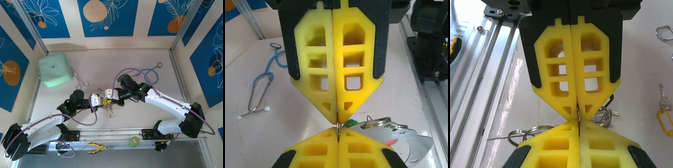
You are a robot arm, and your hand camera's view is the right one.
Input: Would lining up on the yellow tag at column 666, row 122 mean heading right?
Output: Yes
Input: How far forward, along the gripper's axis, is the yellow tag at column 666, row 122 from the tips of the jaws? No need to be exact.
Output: Approx. 145 mm
